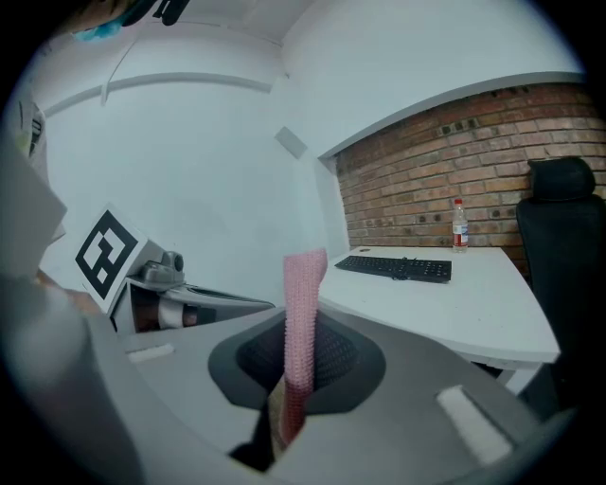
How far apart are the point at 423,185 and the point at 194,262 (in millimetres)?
1246

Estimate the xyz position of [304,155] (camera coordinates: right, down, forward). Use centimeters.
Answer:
(0.7, -59.0, 93.9)

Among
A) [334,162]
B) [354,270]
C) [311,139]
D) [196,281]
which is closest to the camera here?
[354,270]

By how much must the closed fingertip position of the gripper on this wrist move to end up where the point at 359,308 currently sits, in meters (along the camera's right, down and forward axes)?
(0.152, 0.129, 0.230)

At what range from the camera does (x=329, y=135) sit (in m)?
0.80

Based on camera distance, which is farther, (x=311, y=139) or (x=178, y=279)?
(x=311, y=139)

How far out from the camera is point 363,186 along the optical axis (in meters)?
0.86

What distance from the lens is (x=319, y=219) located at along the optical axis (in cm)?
93.4

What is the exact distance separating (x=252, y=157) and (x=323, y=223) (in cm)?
62.2

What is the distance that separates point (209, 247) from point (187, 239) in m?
0.13

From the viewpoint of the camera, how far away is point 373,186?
80.4 centimetres

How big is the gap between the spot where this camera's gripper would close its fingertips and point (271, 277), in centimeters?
77.9

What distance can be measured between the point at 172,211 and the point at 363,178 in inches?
44.63

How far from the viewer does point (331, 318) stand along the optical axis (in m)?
0.07

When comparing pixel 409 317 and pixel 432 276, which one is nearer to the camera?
pixel 409 317

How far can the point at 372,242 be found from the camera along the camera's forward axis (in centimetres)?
88.1

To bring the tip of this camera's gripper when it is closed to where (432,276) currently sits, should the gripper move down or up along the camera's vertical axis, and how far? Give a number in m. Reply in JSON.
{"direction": "down", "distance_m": 0.057}

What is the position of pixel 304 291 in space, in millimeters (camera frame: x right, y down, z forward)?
(1, 32, 84)

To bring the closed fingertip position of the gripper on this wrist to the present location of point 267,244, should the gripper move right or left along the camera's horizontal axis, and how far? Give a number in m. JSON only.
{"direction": "left", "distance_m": 0.207}

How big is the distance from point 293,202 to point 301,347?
895mm

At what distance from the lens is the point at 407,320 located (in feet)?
0.79

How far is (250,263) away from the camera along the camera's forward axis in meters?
0.79

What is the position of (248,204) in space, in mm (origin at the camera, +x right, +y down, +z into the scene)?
(-319, -200, 791)

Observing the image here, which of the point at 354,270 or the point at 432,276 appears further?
the point at 354,270

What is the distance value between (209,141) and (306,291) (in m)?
1.02

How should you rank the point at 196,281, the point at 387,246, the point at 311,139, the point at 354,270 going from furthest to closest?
the point at 311,139, the point at 387,246, the point at 196,281, the point at 354,270

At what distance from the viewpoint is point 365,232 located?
917 millimetres
